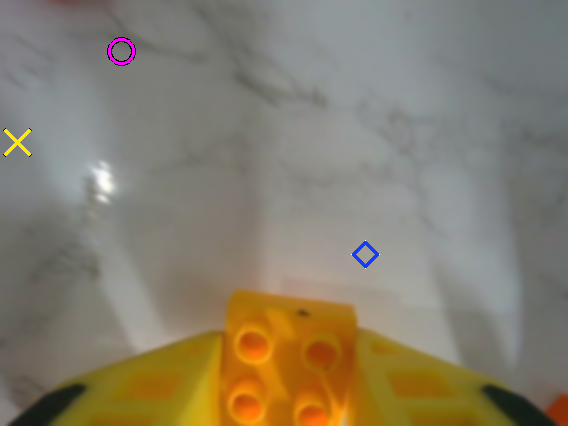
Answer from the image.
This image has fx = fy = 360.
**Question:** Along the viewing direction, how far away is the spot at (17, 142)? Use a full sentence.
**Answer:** The spot at (17, 142) has a depth from the camera of 11.4 centimetres.

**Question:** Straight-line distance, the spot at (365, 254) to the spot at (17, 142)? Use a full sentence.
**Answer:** As the crow flies, the spot at (365, 254) to the spot at (17, 142) is 11.8 centimetres.

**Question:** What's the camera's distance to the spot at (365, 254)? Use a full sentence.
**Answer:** The spot at (365, 254) is at a depth of 11.0 centimetres.

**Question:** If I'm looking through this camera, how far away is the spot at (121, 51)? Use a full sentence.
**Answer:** The spot at (121, 51) lies at roughly 11.0 centimetres from the camera.

